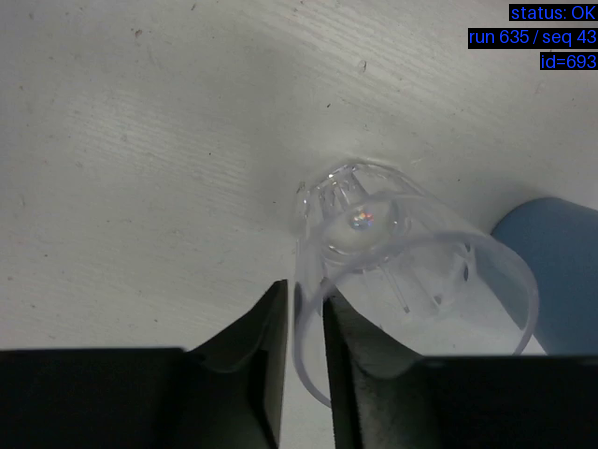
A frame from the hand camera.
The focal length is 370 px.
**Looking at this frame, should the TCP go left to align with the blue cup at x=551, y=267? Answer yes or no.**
No.

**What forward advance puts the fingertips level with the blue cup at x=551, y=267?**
0.9 centimetres.

